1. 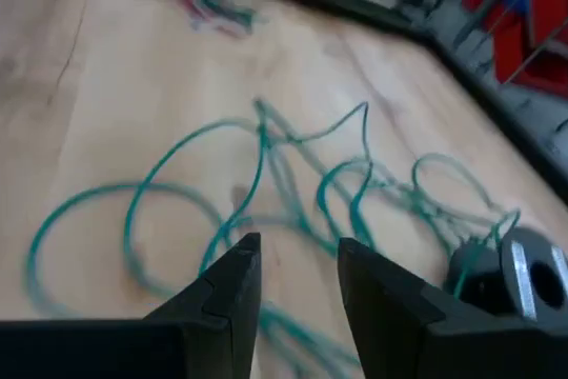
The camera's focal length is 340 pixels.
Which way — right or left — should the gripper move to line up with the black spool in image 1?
right
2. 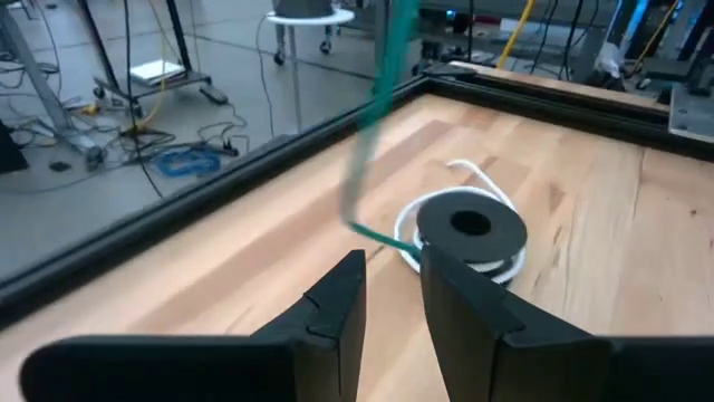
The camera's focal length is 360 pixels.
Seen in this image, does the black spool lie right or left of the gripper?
right
